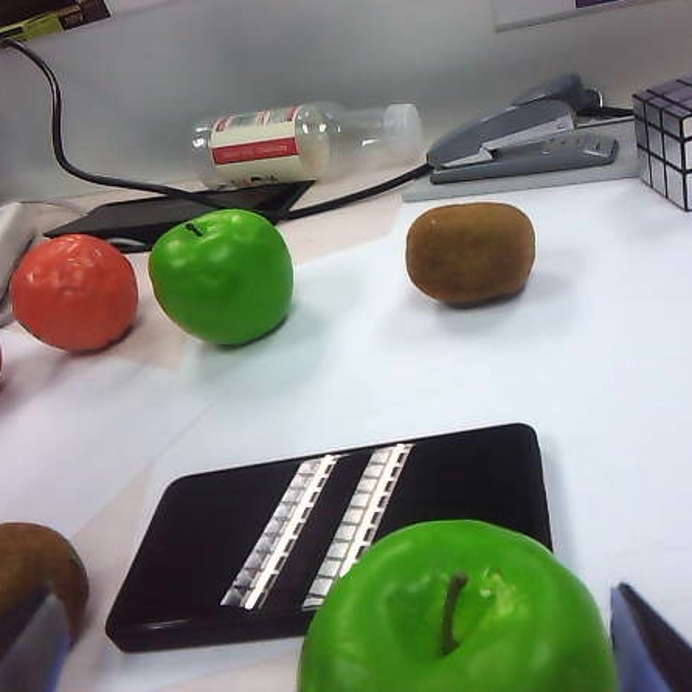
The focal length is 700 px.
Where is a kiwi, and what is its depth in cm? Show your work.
Pixel: (469, 250)
Edges: (407, 254), (534, 254)
Span in the image = 534 − 407 = 127 px
True span ≈ 6.7 cm
Depth = focal length × true span / span in the image = 700 × 6.7 / 127 = 36.9 cm
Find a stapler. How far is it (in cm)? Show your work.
Pixel: (531, 137)
Edges: (515, 99), (525, 174)
Span in the image = √((525 − 515)² + (174 − 99)²) = 76 px
True span ≈ 5.2 cm
Depth = focal length × true span / span in the image = 700 × 5.2 / 76 = 47.9 cm
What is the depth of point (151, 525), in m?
0.30
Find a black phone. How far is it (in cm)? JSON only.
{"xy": [244, 551], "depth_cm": 27.4}
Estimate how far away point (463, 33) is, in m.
0.55
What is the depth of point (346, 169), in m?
0.61
